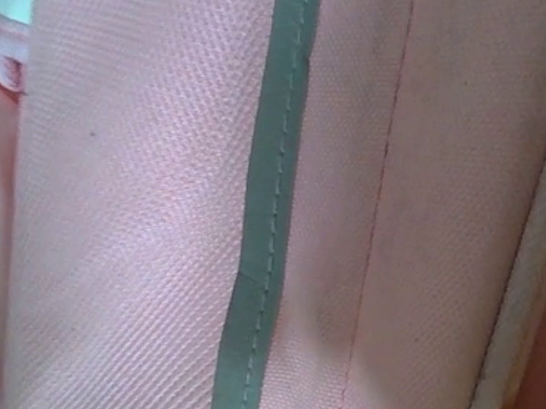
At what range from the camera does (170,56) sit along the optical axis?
5.38 inches

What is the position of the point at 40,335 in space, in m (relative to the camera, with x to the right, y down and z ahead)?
(-0.070, 0.040, 0.185)

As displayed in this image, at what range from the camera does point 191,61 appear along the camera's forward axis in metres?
0.132

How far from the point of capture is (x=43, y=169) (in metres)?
0.183

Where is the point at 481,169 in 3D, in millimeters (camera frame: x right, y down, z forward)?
(30, -5, 82)

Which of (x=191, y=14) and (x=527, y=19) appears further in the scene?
(x=191, y=14)

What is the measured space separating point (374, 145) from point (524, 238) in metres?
0.031

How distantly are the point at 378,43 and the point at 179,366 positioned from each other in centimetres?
8.8

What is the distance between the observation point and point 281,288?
117 millimetres

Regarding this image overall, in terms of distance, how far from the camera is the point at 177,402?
0.463 ft

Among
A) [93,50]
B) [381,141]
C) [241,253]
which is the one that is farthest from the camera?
[93,50]

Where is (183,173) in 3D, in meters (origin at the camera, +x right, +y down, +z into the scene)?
(-0.020, -0.007, 0.135)

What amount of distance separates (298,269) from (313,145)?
24 millimetres

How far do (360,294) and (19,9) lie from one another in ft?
0.523

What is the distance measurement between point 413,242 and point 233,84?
0.053 m

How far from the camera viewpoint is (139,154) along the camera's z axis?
146 mm

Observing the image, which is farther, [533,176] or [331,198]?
[331,198]

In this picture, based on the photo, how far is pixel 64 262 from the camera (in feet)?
0.571

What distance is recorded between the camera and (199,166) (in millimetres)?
132

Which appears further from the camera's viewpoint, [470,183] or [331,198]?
[331,198]

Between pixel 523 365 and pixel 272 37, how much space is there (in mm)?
74

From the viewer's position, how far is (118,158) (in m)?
0.152

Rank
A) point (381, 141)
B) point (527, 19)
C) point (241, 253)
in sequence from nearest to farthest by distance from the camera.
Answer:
point (527, 19) < point (381, 141) < point (241, 253)
